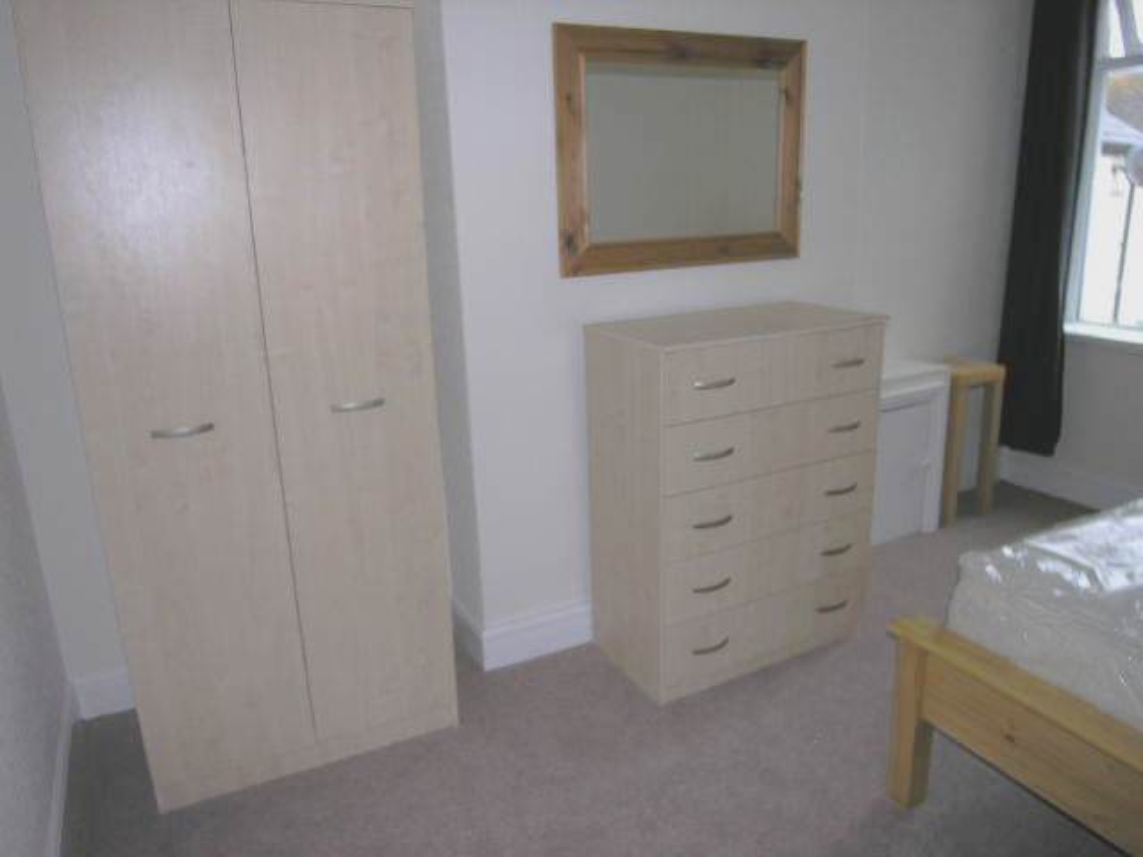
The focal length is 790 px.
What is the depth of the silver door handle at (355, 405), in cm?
186.2
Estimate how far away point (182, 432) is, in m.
1.700
